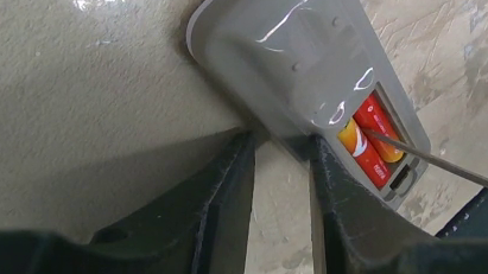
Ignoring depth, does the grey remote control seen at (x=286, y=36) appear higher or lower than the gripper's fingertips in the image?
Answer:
higher
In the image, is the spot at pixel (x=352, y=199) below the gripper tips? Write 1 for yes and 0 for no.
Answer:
1
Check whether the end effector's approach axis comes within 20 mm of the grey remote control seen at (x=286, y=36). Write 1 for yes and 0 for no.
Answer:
0
